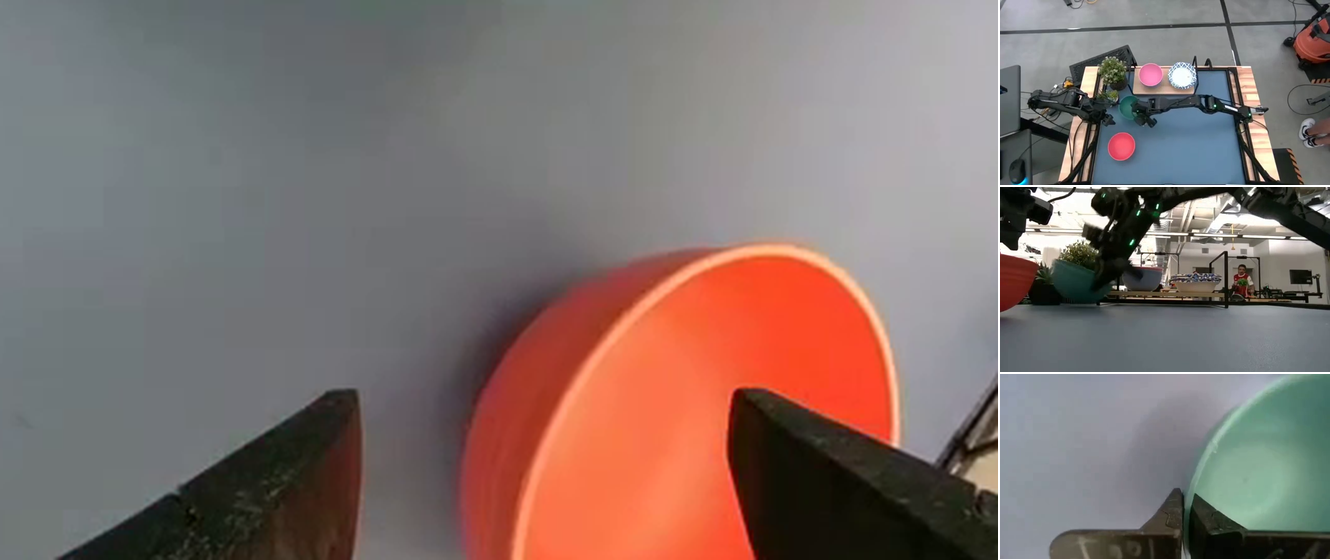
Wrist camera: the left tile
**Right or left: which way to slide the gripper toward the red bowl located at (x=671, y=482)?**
right

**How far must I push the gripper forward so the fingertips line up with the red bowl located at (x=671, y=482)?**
about 169 millimeters

